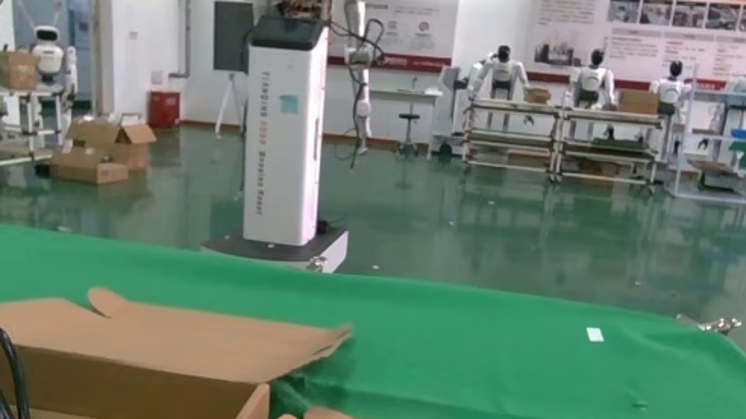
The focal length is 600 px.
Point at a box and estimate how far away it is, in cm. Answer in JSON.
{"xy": [634, 102], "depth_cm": 577.8}
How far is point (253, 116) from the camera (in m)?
2.54
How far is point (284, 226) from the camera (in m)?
2.65
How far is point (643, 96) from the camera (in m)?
5.78
